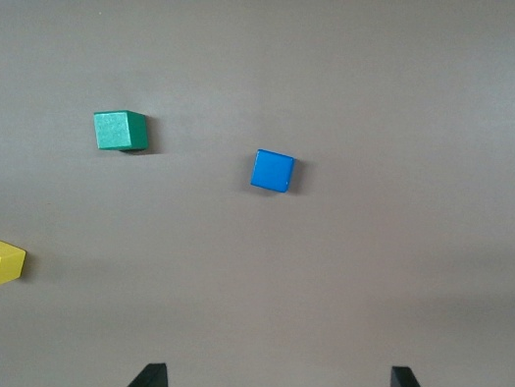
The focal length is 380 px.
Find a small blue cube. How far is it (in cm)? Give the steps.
Position in the image: (273, 170)
Opposite edges: (253, 166), (292, 176)
Size in the image = √((292 − 253)² + (176 − 166)²) = 40 px
True size ≈ 5.4 cm
Depth = focal length × true size / size in the image = 380 × 5.4 / 40 = 51.3 cm
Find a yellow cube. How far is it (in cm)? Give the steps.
Position in the image: (6, 262)
Opposite edges: (9, 244), (9, 281)
Size in the image = 281 − 244 = 37 px
True size ≈ 5.8 cm
Depth = focal length × true size / size in the image = 380 × 5.8 / 37 = 59.6 cm
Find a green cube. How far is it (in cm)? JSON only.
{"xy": [120, 131], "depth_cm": 51.5}
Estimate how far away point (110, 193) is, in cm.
58.0
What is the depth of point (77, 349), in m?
0.628
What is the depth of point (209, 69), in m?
0.542
